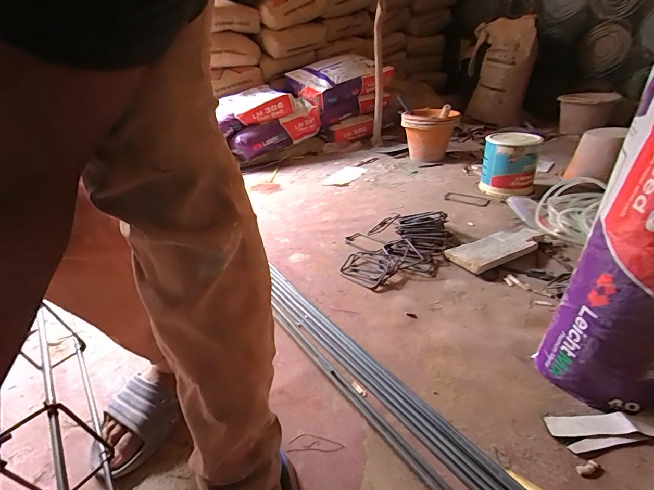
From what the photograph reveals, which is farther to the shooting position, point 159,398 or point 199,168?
point 159,398

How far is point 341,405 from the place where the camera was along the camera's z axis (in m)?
0.577

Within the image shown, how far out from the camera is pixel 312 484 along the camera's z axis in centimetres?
47.1

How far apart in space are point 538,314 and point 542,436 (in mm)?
295

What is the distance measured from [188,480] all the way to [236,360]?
29.6 cm

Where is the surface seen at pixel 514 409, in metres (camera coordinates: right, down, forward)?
(0.285, 0.251, 0.553)

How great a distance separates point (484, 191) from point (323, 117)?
1103 millimetres

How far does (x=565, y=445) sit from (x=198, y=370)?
0.495 meters

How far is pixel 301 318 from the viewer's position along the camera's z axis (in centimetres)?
76.3

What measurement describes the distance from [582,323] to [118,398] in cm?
69.1

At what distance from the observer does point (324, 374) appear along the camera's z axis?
62.8 centimetres

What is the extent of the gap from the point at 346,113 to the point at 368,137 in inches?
7.85

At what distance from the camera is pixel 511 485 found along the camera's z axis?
1.461 ft

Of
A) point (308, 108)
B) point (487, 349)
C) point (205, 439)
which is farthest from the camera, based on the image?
point (308, 108)

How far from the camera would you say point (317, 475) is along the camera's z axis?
0.482 m

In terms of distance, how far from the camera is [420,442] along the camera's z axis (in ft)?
1.682

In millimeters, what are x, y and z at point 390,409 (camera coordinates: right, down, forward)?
(98, 254, 562)

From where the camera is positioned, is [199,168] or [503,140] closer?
[199,168]

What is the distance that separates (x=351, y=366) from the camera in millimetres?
641

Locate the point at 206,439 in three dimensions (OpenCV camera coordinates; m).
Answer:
(-0.115, 0.185, 0.345)

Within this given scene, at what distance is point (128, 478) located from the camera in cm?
48.6

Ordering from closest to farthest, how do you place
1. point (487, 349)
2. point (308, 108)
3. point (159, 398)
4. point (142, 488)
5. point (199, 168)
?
point (199, 168) < point (142, 488) < point (159, 398) < point (487, 349) < point (308, 108)
